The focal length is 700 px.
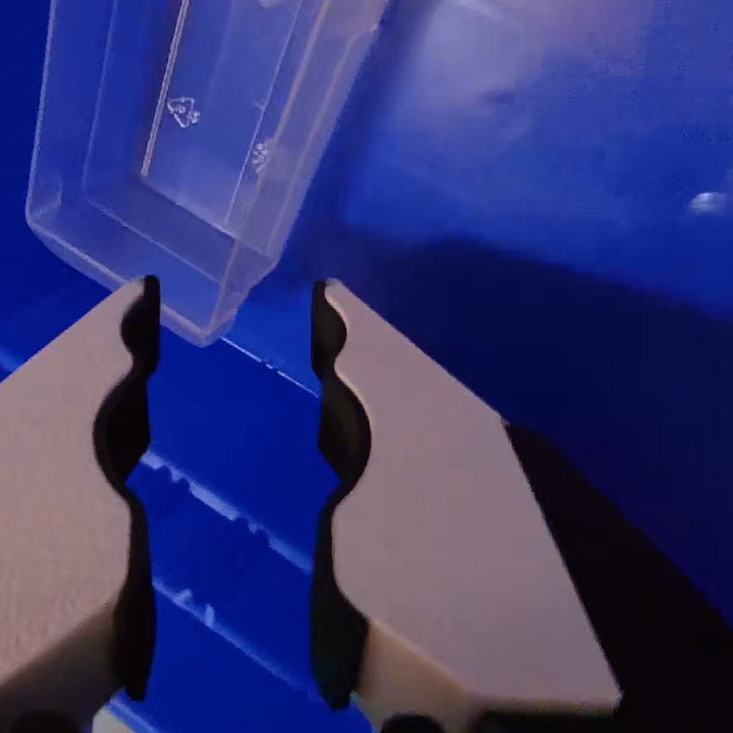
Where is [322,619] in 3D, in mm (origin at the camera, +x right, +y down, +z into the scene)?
(-6, 28, 78)

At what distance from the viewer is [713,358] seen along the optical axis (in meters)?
0.17

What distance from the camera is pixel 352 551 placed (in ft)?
0.26

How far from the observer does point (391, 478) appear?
0.09 metres

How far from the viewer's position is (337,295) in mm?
126

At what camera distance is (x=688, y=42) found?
0.14 metres

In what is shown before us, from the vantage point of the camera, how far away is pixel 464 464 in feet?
0.31

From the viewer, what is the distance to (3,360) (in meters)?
0.17

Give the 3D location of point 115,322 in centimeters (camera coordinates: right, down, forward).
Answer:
(-4.2, -0.7, 11.0)

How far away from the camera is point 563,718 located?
0.219 feet

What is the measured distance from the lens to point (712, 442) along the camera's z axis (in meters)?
0.18
